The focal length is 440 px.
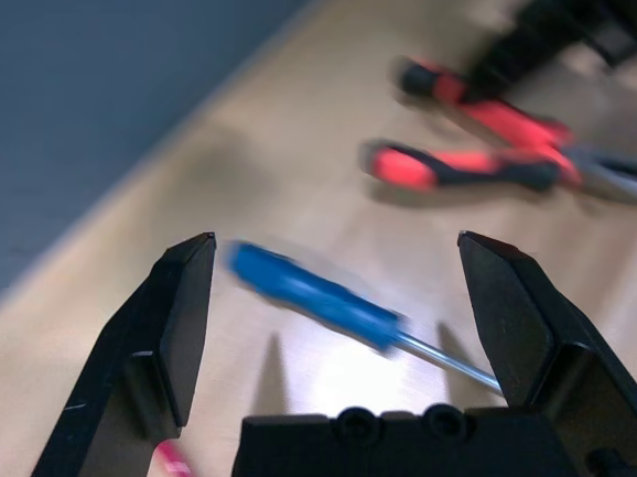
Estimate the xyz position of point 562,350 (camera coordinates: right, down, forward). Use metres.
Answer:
(0.046, 0.021, 0.081)

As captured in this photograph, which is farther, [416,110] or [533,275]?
[416,110]

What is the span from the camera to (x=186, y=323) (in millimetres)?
99

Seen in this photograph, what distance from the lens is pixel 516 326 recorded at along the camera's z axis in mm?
96

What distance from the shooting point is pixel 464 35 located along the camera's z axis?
284 millimetres

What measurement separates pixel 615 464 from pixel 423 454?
32 mm

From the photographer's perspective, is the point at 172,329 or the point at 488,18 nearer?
the point at 172,329

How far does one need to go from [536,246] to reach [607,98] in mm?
113

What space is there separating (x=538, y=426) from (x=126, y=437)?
68 mm

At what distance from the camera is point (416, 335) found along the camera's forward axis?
20.6cm

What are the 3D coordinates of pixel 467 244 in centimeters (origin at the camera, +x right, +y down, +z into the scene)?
(4.3, 0.2, 12.5)

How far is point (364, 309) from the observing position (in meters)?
0.202

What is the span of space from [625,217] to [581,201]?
0.022m

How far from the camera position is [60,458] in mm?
62

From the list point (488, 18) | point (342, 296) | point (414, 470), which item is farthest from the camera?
point (488, 18)

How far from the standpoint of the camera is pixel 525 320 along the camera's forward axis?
92 mm

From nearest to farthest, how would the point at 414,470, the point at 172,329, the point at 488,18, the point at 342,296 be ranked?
the point at 414,470
the point at 172,329
the point at 342,296
the point at 488,18

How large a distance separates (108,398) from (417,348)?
153mm

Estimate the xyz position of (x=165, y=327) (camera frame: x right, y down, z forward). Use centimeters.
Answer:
(-3.0, 1.7, 8.4)

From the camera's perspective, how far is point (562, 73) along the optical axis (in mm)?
264

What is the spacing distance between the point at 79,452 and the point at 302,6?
0.984 feet

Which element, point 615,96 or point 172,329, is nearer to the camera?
point 172,329

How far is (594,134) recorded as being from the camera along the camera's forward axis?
242mm
